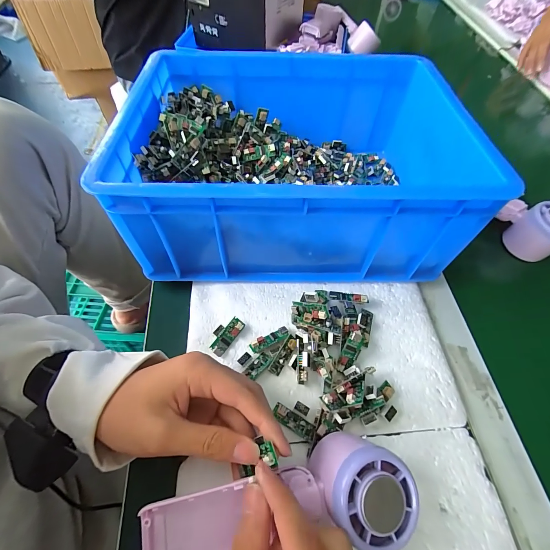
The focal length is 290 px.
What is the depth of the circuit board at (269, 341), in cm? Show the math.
Edge pixels: (250, 350), (288, 332)
Actual size ≈ 4.0 cm
Size in the image = √((288 − 250)² + (350 − 332)²) = 42 px
Depth = focal length × actual size ÷ size in the image = 290 × 4.0 ÷ 42 = 27.6 cm
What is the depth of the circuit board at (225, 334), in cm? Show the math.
Edge pixels: (238, 318), (212, 351)
Actual size ≈ 4.1 cm
Size in the image = √((238 − 212)² + (351 − 318)²) = 42 px
Depth = focal length × actual size ÷ size in the image = 290 × 4.1 ÷ 42 = 28.3 cm
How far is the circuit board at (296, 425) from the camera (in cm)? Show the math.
Edge pixels: (274, 406), (314, 434)
Actual size ≈ 4.2 cm
Size in the image = √((314 − 274)² + (434 − 406)²) = 49 px
Depth = focal length × actual size ÷ size in the image = 290 × 4.2 ÷ 49 = 24.9 cm
